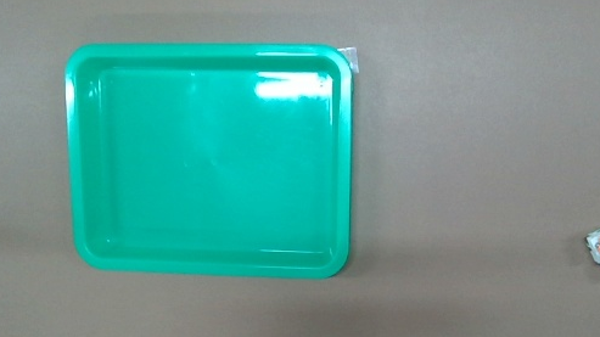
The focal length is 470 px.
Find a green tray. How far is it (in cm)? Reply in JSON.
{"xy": [211, 149], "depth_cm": 56.4}
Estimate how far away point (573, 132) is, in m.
0.531
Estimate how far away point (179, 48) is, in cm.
52.8
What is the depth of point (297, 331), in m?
0.588
